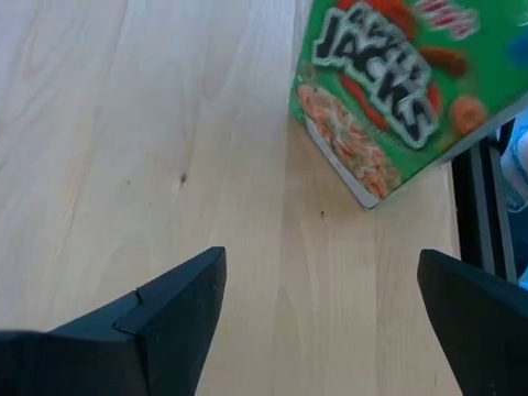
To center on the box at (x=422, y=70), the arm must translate right.
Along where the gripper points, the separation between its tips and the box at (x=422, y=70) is 12 millimeters.
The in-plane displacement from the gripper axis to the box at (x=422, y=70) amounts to 28 millimeters to the right and 56 millimeters up.
